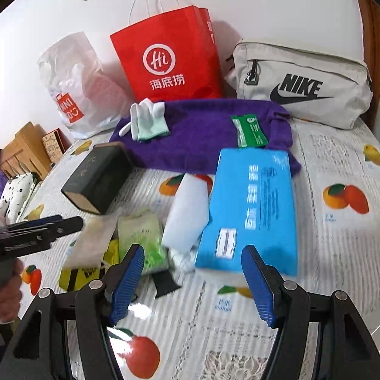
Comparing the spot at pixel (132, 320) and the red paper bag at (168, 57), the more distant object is the red paper bag at (168, 57).
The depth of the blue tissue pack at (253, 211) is 16 centimeters.
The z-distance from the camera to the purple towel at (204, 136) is 36 centimeters.
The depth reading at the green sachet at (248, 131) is 33 centimeters.
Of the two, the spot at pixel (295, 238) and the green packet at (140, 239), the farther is the green packet at (140, 239).
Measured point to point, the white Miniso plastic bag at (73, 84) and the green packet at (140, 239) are 45 centimeters apart.
